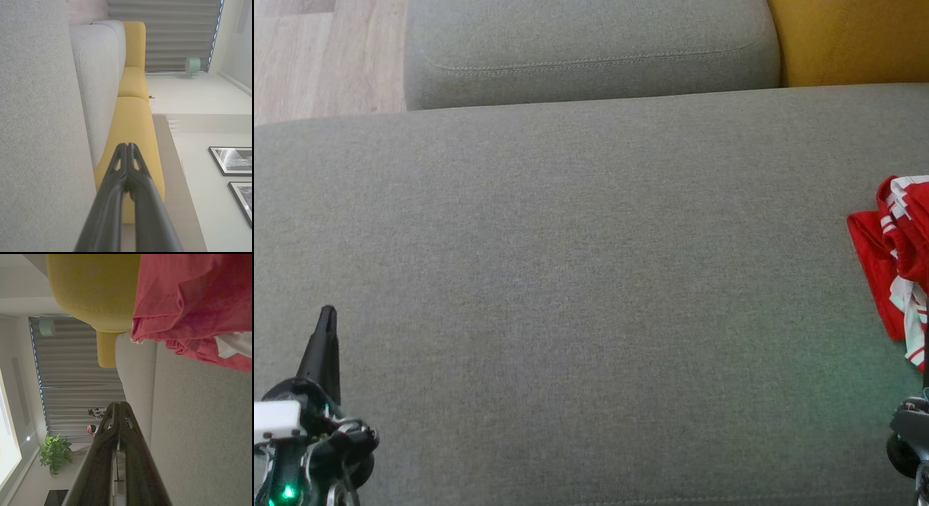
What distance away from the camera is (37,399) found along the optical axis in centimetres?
385.9

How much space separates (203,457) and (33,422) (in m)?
4.503

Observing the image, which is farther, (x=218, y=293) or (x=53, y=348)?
(x=53, y=348)

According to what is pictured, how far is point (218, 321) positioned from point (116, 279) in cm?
45.4

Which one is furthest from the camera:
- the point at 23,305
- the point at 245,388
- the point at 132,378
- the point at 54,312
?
the point at 54,312

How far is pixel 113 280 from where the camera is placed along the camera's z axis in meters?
0.490

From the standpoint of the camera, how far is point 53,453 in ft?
10.800

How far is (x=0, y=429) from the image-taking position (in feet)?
9.502

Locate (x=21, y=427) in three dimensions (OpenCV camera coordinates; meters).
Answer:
(-2.197, 1.002, 3.440)

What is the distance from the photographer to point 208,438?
20.0cm

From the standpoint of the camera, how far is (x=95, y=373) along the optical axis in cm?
391.0

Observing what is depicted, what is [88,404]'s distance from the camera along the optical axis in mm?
4050

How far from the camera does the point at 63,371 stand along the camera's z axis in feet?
12.560

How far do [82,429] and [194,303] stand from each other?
4.418 meters

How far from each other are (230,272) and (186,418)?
0.619 ft

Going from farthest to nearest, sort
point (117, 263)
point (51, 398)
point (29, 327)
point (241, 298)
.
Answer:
1. point (51, 398)
2. point (29, 327)
3. point (117, 263)
4. point (241, 298)

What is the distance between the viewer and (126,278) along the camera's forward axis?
492 millimetres

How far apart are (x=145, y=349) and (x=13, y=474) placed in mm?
3725

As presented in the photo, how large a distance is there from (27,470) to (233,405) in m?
4.178

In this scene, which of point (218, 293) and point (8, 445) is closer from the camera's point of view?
point (218, 293)

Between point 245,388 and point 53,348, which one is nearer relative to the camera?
point 245,388

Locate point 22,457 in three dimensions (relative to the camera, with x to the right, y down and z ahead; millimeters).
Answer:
(-2183, 1620, 3383)

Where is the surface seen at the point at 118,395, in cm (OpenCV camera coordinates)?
(-18.1, 36.4, 405.7)
